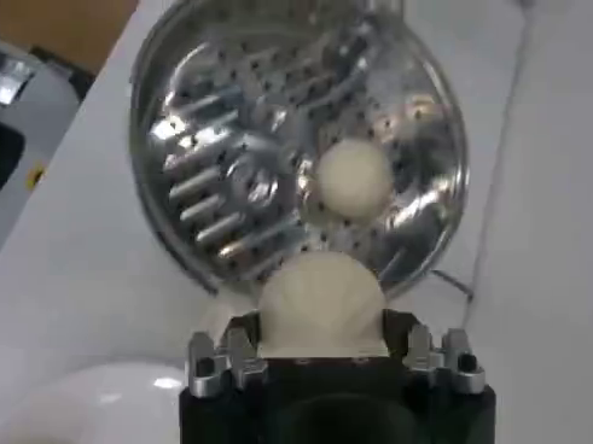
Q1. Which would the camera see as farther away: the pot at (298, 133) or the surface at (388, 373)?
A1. the pot at (298, 133)

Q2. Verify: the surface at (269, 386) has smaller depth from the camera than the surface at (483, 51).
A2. yes

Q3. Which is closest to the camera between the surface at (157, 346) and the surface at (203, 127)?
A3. the surface at (203, 127)

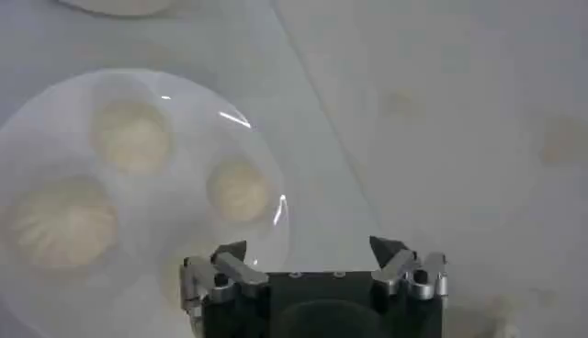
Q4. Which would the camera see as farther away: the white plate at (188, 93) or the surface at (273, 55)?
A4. the surface at (273, 55)

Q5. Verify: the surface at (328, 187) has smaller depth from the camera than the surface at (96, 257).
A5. no

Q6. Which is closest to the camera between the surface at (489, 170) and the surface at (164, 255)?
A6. the surface at (164, 255)

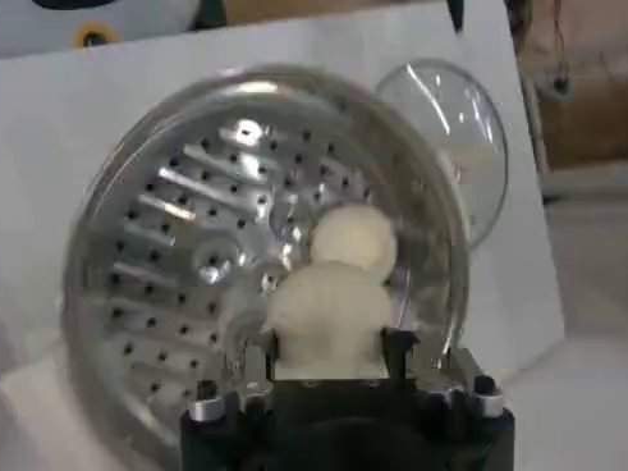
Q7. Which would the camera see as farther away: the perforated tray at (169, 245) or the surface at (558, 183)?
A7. the surface at (558, 183)

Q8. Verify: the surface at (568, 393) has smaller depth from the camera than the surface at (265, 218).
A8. no

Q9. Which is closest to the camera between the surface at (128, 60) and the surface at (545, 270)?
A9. the surface at (128, 60)

